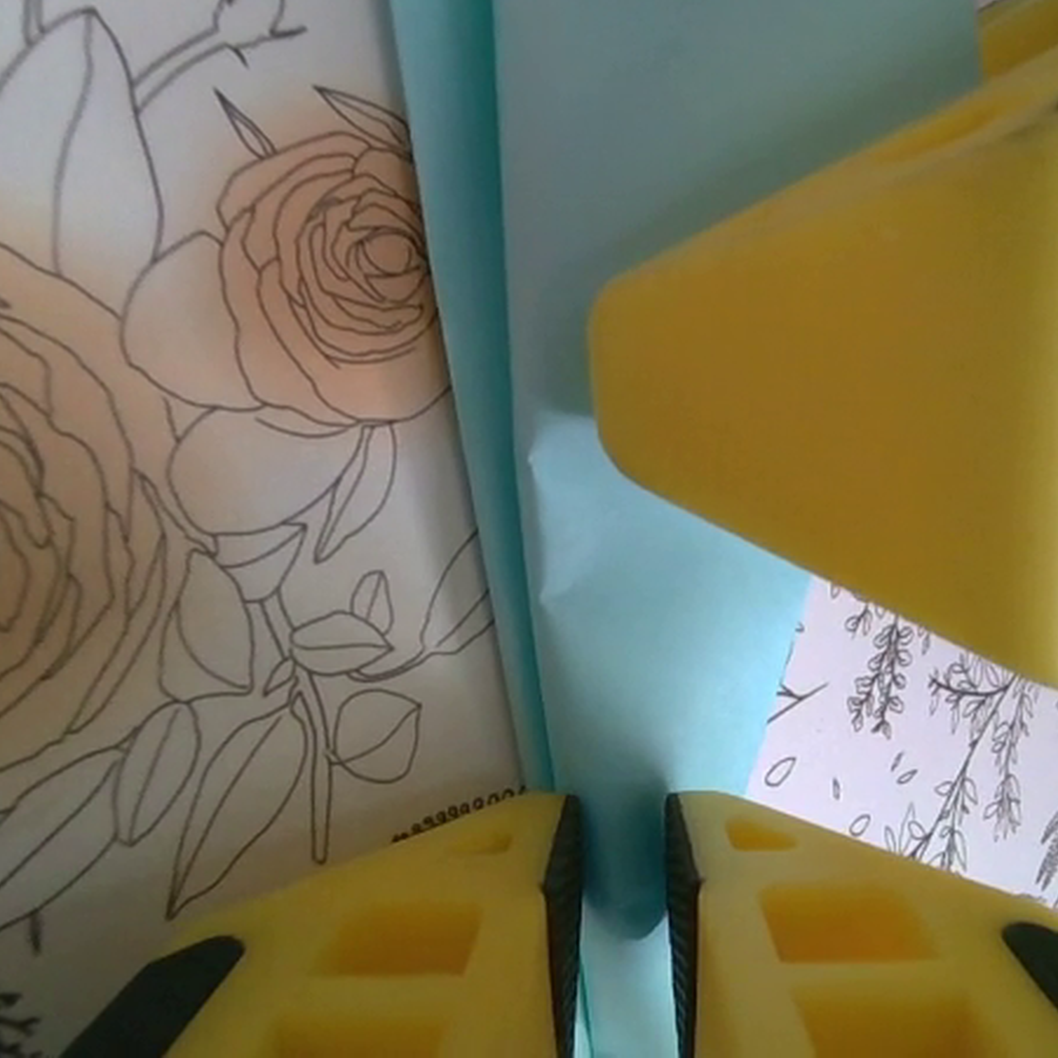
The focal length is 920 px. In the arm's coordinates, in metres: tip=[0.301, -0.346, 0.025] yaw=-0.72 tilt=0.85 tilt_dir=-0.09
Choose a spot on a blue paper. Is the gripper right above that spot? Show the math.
Blue paper: at (683, 71)
Where the gripper would land: (607, 824)
Offset right in the picture ≈ -0.005 m, after correcting for the viewing angle (in raw pixels, the point is right of the landing spot)
Offset up in the picture ≈ 0.072 m
Picture right, in the arm's axes = (cos(yaw), sin(yaw)) = (cos(-0.72), sin(-0.72)) = (0.752, -0.659)
Picture up, in the arm's axes = (-sin(yaw), cos(yaw)) = (0.659, 0.752)
Move = offset right · picture right + offset up · picture up = -0.005 · (0.752, -0.659) + 0.072 · (0.659, 0.752) = (0.044, 0.057) m
New position = tip + move = (0.301, -0.346) + (0.044, 0.057) = (0.345, -0.289) m
Length of the move = √(0.044² + 0.057²) = 0.072 m
Lined up (within 0.02 m)? 0.072 ≥ 0.02, so no
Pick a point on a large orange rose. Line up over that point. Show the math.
Large orange rose: at (22, 543)
Where the gripper would land: (607, 824)
Offset right in the picture ≈ -0.052 m
Offset up in the picture ≈ 0.032 m
Picture right, in the arm's axes = (cos(yaw), sin(yaw)) = (cos(-0.72), sin(-0.72)) = (0.752, -0.659)
Picture up, in the arm's axes = (-sin(yaw), cos(yaw)) = (0.659, 0.752)
Move = offset right · picture right + offset up · picture up = -0.052 · (0.752, -0.659) + 0.032 · (0.659, 0.752) = (-0.018, 0.058) m
New position = tip + move = (0.301, -0.346) + (-0.018, 0.058) = (0.283, -0.288) m
Length of the move = √((-0.018)² + 0.058²) = 0.061 m
Already lined up (within 0.02 m)? 0.061 ≥ 0.02, so no
